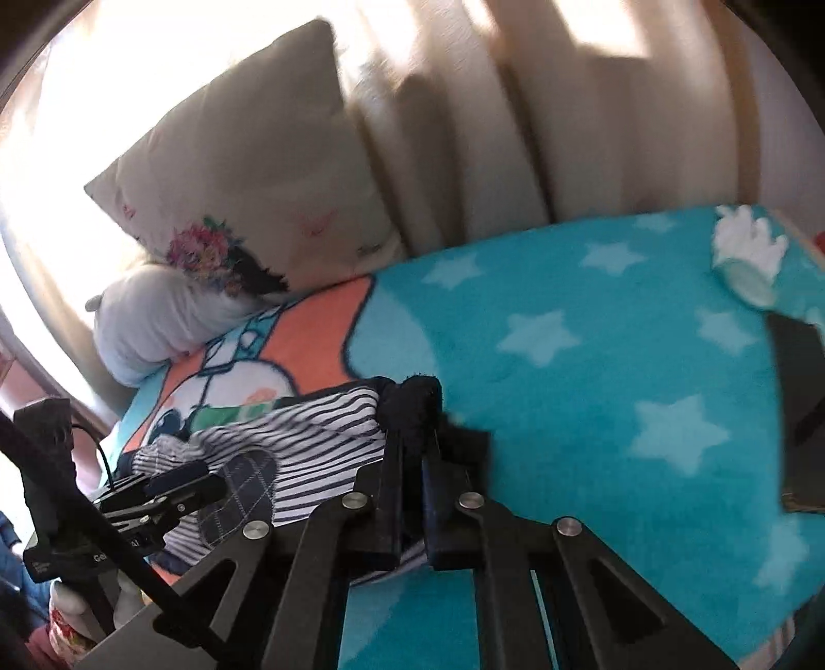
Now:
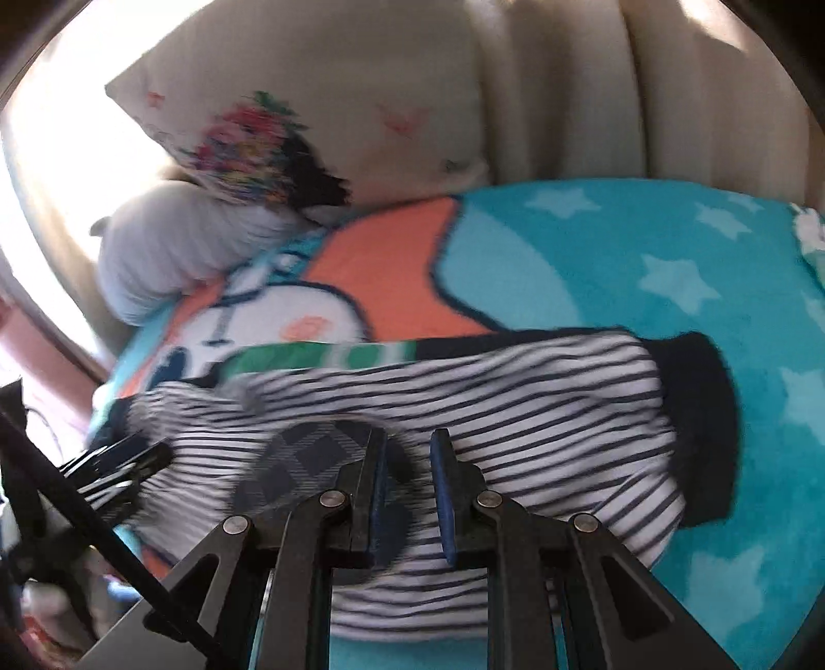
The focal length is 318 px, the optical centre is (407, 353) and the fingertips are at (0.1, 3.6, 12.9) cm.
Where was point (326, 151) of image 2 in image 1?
[262, 256]
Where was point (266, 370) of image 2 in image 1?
[217, 425]
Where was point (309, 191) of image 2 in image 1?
[257, 284]
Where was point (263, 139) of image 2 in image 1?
[214, 249]
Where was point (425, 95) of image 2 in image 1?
[329, 198]
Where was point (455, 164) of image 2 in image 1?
[367, 248]
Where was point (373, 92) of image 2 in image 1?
[287, 206]
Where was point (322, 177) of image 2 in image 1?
[263, 275]
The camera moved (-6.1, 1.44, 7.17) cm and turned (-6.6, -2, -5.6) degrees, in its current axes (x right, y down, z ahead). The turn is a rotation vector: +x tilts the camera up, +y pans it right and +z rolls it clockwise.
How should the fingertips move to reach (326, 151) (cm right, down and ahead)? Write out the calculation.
Same point in image 1: (262, 256)
Lens distortion: too large to triangulate
Depth by eye ≈ 22.3 cm
Right of the camera ≈ -6.9 cm
Down from the camera ≈ -17.1 cm
Offset = (right, down, depth) − fingertips = (-6.9, -17.1, 22.3) − (0.1, 3.6, 12.9) = (-7.0, -20.7, 9.4) cm
Between the fingers? no
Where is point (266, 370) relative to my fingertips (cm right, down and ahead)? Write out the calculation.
Same point in image 1: (217, 425)
Lens distortion: too large to triangulate
Depth by eye ≈ 17.4 cm
Right of the camera ≈ -8.4 cm
Down from the camera ≈ 1.0 cm
Offset = (right, down, depth) − fingertips = (-8.4, 1.0, 17.4) − (0.1, 3.6, 12.9) = (-8.5, -2.6, 4.5) cm
Between the fingers? no
